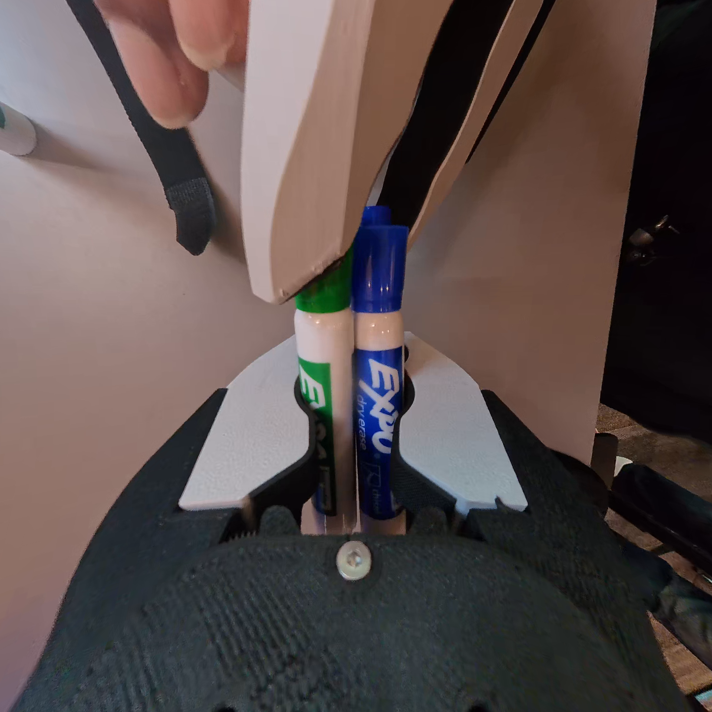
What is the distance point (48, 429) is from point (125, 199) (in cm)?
13.4

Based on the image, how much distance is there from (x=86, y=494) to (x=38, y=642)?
0.385 feet

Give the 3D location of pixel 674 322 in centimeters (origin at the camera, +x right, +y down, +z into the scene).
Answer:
(21.0, -2.2, 19.8)

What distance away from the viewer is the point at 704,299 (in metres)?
0.181

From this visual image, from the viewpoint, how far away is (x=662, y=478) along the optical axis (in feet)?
3.220

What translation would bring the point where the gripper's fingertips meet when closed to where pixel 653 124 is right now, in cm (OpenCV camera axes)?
(19.3, -14.0, 4.8)

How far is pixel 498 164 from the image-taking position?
0.597 ft

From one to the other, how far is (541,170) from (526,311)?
0.291ft

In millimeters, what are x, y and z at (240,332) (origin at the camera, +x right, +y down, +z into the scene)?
(-68, -14, 176)

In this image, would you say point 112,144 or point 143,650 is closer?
point 143,650

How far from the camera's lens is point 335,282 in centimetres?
7.4

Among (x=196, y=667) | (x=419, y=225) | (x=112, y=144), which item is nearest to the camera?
(x=196, y=667)

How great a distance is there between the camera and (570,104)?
0.181 meters

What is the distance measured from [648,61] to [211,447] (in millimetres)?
338

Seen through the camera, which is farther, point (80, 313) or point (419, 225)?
point (80, 313)

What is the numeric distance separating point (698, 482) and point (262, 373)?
227.6 cm

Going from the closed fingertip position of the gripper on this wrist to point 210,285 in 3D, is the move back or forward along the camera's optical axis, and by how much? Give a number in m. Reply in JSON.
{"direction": "forward", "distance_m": 0.023}

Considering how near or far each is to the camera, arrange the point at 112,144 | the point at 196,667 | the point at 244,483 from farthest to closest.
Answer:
the point at 112,144 → the point at 244,483 → the point at 196,667

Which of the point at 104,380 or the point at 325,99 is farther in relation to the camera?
the point at 104,380

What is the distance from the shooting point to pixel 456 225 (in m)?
0.186

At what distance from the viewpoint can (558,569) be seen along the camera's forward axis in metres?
0.052

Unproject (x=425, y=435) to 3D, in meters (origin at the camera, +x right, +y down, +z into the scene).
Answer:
(0.018, 0.021, 0.078)

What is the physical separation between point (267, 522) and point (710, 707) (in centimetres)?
398.1

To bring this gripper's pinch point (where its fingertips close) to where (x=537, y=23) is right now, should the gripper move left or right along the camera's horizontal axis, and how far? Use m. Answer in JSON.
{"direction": "right", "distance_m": 0.052}

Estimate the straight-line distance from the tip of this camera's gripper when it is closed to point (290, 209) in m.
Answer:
0.096

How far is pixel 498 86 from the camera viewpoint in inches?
3.33

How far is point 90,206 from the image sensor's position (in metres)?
0.148
